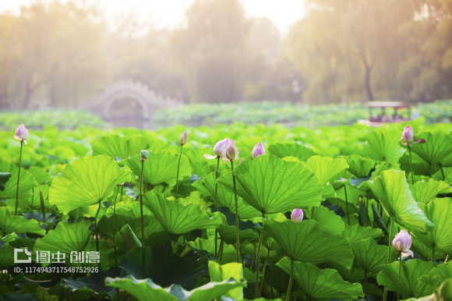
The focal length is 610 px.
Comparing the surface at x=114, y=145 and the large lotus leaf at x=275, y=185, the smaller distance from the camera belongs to the large lotus leaf at x=275, y=185.
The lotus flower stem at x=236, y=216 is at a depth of 2.9 meters.
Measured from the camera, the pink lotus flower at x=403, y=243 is 2.8 meters away.
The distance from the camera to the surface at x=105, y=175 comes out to 3.1 meters.
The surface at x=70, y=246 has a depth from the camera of 3.2 meters.
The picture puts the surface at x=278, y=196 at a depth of 2.9 meters.
